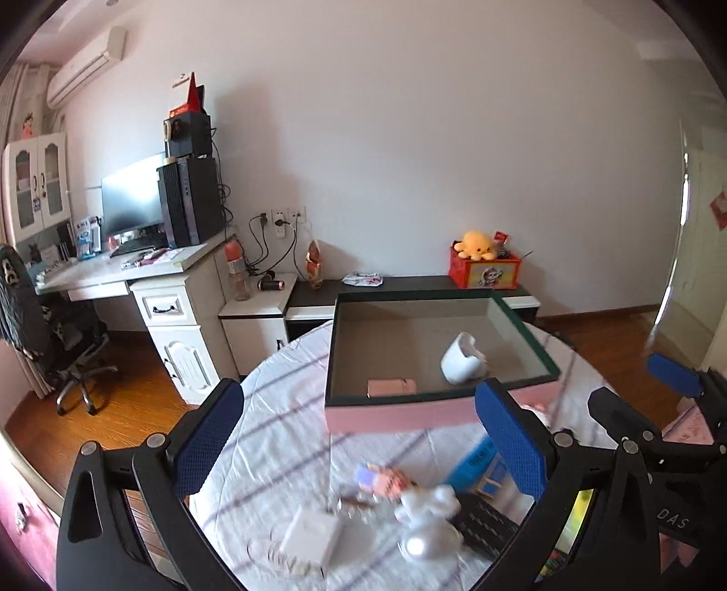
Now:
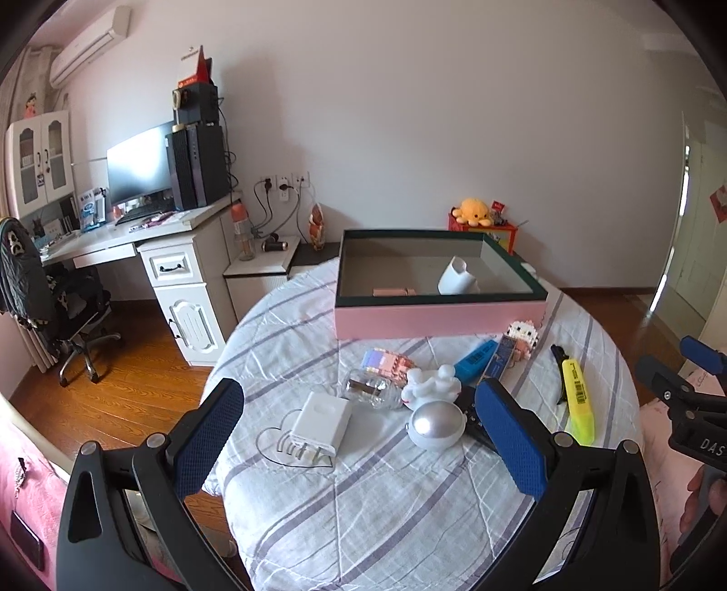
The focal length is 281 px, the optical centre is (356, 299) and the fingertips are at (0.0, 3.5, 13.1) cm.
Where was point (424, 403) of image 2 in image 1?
[419, 526]
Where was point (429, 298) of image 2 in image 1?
[430, 395]
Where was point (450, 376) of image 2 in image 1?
[447, 499]
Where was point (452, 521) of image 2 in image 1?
out of view
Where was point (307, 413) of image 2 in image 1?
[296, 530]
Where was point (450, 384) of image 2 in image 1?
[446, 510]
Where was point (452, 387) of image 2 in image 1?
[449, 511]
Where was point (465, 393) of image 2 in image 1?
[463, 510]
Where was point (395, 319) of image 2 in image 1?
[392, 416]
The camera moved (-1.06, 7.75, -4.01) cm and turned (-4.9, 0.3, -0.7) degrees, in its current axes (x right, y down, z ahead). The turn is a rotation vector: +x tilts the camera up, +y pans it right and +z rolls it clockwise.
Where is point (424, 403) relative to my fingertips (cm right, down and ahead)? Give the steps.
Same point in image 1: (419, 526)
Lens distortion: too large to triangulate
Estimated depth ≈ 21.7 cm
Right of the camera ≈ 5.7 cm
Down from the camera ≈ 8.6 cm
Offset = (right, down, depth) - fingertips = (5.7, 8.6, 21.7) - (0.0, 3.5, 13.1) = (5.7, 5.1, 8.6) cm
Is that point where the fingertips would close? no
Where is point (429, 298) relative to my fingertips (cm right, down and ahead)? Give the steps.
Same point in image 1: (430, 395)
Lens distortion: too large to triangulate
Estimated depth ≈ 31.4 cm
Right of the camera ≈ 8.3 cm
Down from the camera ≈ -0.2 cm
Offset = (right, down, depth) - fingertips = (8.3, -0.2, 31.4) - (0.0, 3.5, 13.1) = (8.3, -3.7, 18.3) cm
Is that point where the fingertips would close? no
